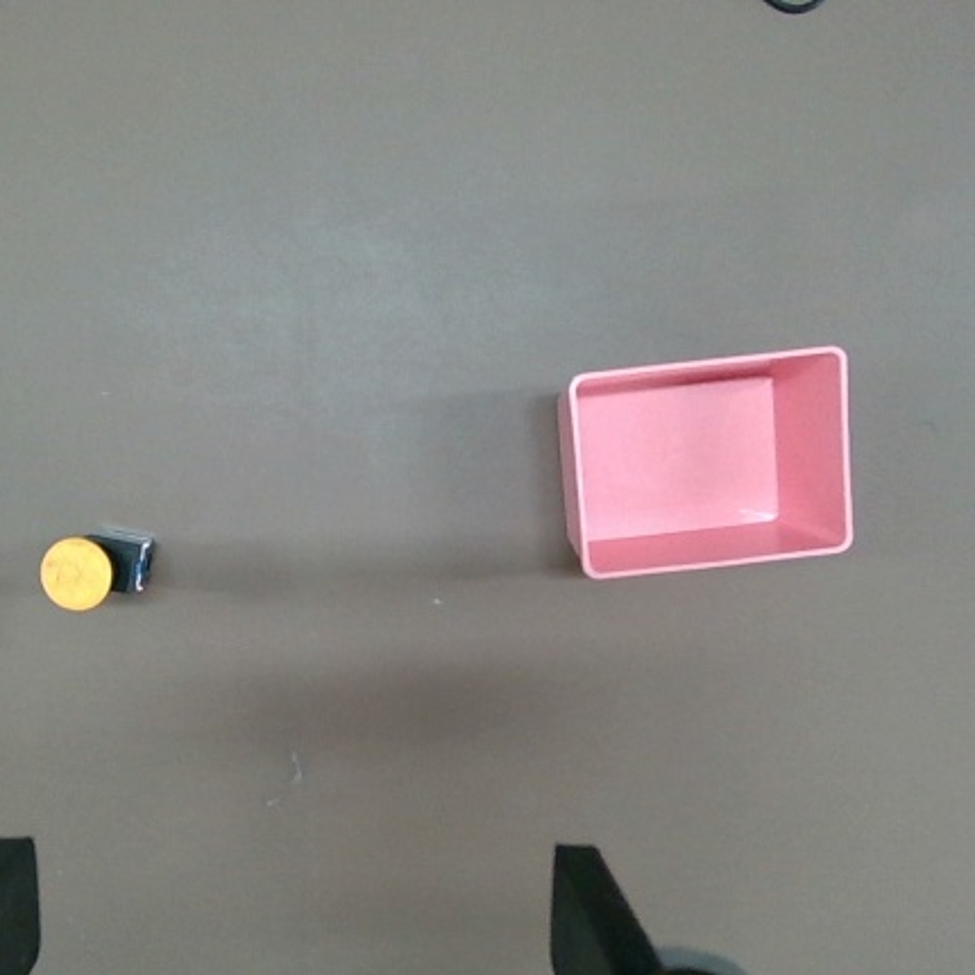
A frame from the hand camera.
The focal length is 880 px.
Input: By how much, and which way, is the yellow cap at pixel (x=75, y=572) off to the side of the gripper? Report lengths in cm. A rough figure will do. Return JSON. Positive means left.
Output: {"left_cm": 14}
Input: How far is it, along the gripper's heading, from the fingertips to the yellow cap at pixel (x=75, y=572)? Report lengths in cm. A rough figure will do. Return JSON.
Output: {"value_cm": 30}
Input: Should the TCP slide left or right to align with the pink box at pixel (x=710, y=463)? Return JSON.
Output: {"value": "right"}
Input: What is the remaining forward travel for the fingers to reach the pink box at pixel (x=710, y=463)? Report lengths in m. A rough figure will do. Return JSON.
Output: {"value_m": 0.37}
